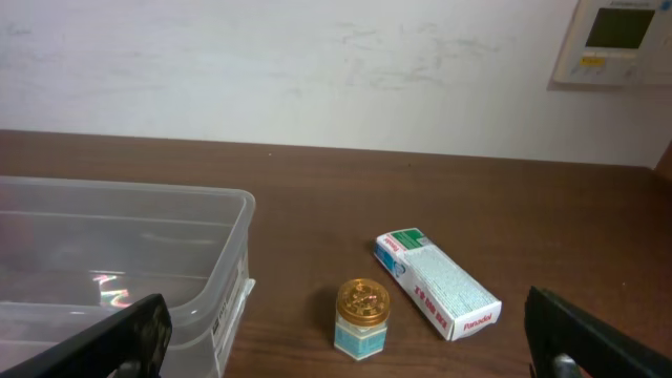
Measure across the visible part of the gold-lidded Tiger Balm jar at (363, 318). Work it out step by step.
True span: about 3.7 cm
Opposite edges: (336, 316), (386, 321)
Span in the image = sqrt((386 - 336)^2 + (321 - 316)^2) = 50 px
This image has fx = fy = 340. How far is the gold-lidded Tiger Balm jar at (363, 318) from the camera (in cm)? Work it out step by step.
Distance from the camera = focal length * true span / span in the image = 340 * 3.7 / 50 = 25.2 cm
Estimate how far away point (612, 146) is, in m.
0.603
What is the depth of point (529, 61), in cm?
53.7
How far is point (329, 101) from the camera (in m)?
0.584
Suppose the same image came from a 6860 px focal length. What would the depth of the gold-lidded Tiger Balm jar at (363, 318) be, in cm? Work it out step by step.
Distance from the camera = focal length * true span / span in the image = 6860 * 3.7 / 50 = 507.6 cm
